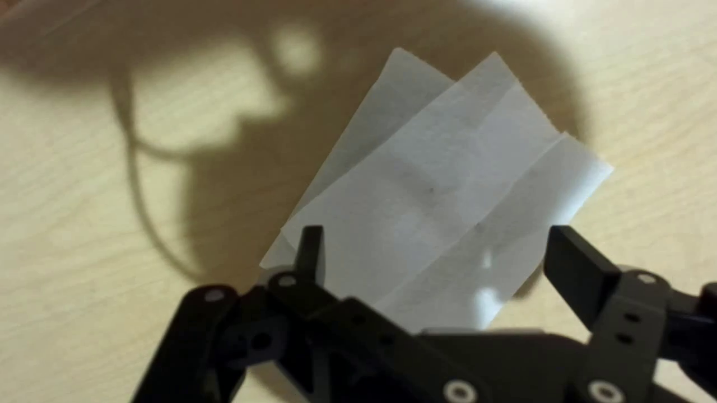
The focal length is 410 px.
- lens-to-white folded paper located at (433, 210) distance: 22.8 cm
